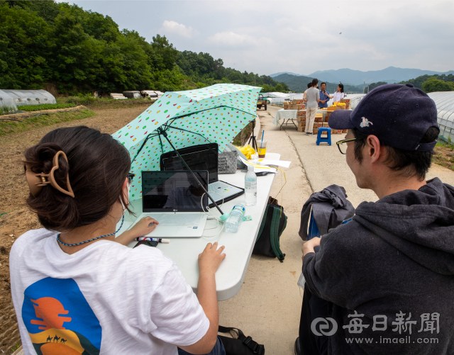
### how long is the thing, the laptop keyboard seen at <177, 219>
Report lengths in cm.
25

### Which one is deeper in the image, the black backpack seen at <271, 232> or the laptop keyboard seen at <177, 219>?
black backpack

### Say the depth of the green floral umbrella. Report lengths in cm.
160

